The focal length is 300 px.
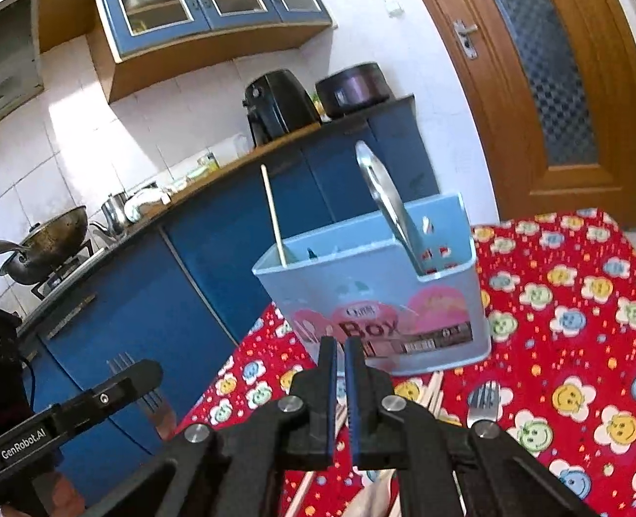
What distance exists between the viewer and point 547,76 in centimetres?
78.5

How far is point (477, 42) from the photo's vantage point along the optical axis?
35.05 inches

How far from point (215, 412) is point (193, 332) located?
36.3cm

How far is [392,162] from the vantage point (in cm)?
119.0

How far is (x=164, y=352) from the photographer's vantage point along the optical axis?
24.04 inches

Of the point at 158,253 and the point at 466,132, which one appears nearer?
the point at 158,253

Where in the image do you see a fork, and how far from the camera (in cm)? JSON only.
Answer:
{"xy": [483, 407], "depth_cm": 19.3}

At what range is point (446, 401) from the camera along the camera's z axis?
221mm

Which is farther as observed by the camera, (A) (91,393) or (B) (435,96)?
(B) (435,96)

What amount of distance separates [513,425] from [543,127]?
1303mm

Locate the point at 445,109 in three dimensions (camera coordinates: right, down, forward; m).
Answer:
(0.590, -0.709, 1.210)

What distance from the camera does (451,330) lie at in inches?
9.09

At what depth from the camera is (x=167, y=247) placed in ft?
2.05

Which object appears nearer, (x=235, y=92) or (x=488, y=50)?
(x=488, y=50)

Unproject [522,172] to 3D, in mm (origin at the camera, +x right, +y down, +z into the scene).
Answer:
(916, -401, 1101)

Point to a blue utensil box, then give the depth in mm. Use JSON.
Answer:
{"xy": [386, 301], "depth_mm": 231}

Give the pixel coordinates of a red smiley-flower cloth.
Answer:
[598, 370]

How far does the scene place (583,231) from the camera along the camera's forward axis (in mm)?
297

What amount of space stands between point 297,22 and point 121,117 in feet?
2.86

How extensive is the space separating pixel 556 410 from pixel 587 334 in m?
0.09
